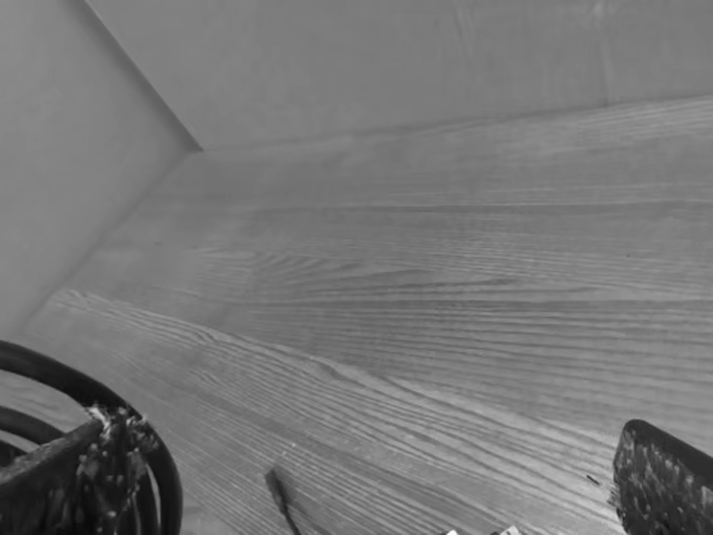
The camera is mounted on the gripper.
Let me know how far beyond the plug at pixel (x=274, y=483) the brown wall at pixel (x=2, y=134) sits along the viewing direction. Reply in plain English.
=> Around 0.441 m deeper.
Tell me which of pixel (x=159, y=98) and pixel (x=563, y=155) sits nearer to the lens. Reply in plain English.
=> The nearer one is pixel (x=563, y=155).
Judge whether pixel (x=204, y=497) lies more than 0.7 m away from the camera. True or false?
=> False.
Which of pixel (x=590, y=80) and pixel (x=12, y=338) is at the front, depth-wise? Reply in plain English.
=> The nearer one is pixel (x=590, y=80).
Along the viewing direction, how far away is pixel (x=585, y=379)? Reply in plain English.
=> Its depth is about 0.339 m.
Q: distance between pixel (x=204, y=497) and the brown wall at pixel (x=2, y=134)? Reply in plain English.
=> Straight line: 0.758 m.
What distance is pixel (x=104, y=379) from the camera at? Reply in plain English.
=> I'd estimate 0.641 m.
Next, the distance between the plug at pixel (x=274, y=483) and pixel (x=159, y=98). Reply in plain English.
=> The distance is about 0.896 m.
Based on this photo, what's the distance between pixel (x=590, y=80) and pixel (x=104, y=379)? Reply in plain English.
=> Approximately 0.692 m.
